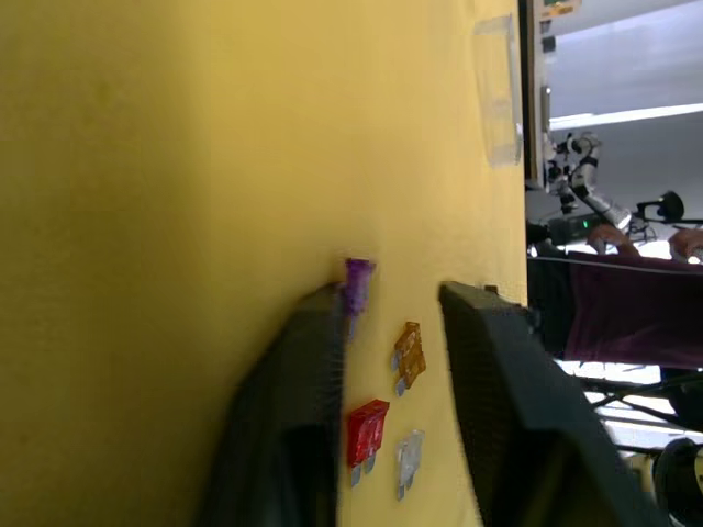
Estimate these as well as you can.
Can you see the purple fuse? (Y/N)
Y
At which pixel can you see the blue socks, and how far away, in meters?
can't see any blue socks
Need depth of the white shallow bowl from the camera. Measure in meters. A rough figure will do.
not in the image
